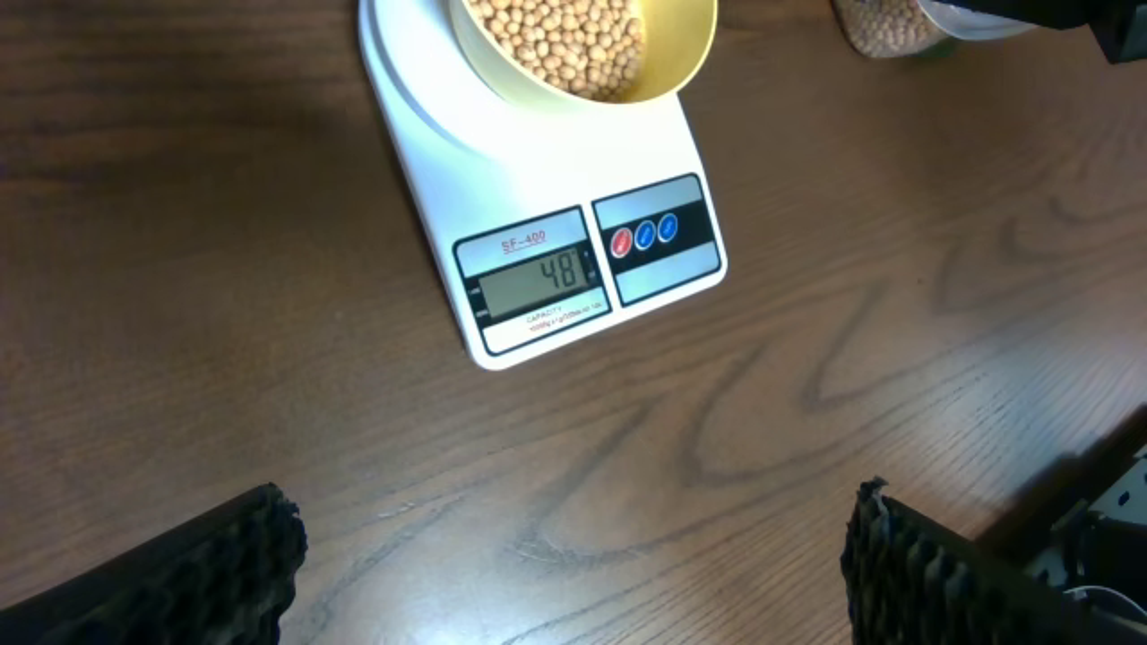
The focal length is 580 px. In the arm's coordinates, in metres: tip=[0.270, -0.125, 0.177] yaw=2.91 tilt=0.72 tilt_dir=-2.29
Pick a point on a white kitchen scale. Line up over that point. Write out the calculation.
White kitchen scale: at (563, 199)
Going straight down, the gripper lands at: (419, 456)
Gap right in the picture ≈ 0.058 m
Gap up in the picture ≈ 0.123 m
Picture right, in the arm's axes = (cos(yaw), sin(yaw)) = (cos(2.91), sin(2.91)) = (-0.973, 0.230)
Picture up, in the arm's axes = (-sin(yaw), cos(yaw)) = (-0.230, -0.973)
Move = gap right × picture right + gap up × picture up = 0.058 × (-0.973, 0.230) + 0.123 × (-0.230, -0.973) = (-0.085, -0.106) m
Goal = tip + move = (0.270, -0.125) + (-0.085, -0.106) = (0.185, -0.231) m
Distance to move = √((-0.085)² + (-0.106)²) = 0.136 m
Already lined up (within 0.02 m)? 0.136 ≥ 0.02, so no
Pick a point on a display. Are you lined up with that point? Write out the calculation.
Display: at (520, 287)
Going straight down, the gripper lands at: (419, 456)
Gap right in the picture ≈ 0.039 m
Gap up in the picture ≈ 0.078 m
Picture right, in the arm's axes = (cos(yaw), sin(yaw)) = (cos(2.91), sin(2.91)) = (-0.973, 0.230)
Picture up, in the arm's axes = (-sin(yaw), cos(yaw)) = (-0.230, -0.973)
Move = gap right × picture right + gap up × picture up = 0.039 × (-0.973, 0.230) + 0.078 × (-0.230, -0.973) = (-0.056, -0.067) m
Goal = tip + move = (0.270, -0.125) + (-0.056, -0.067) = (0.214, -0.192) m
Distance to move = √((-0.056)² + (-0.067)²) = 0.087 m
Lined up (within 0.02 m)? 0.087 ≥ 0.02, so no
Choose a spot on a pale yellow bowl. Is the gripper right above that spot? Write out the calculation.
Pale yellow bowl: at (674, 51)
Going straight down, the gripper lands at: (419, 456)
Gap right in the picture ≈ 0.093 m
Gap up in the picture ≈ 0.183 m
Picture right, in the arm's axes = (cos(yaw), sin(yaw)) = (cos(2.91), sin(2.91)) = (-0.973, 0.230)
Picture up, in the arm's axes = (-sin(yaw), cos(yaw)) = (-0.230, -0.973)
Move = gap right × picture right + gap up × picture up = 0.093 × (-0.973, 0.230) + 0.183 × (-0.230, -0.973) = (-0.133, -0.157) m
Goal = tip + move = (0.270, -0.125) + (-0.133, -0.157) = (0.137, -0.282) m
Distance to move = √((-0.133)² + (-0.157)²) = 0.206 m
Lined up (within 0.02 m)? 0.206 ≥ 0.02, so no
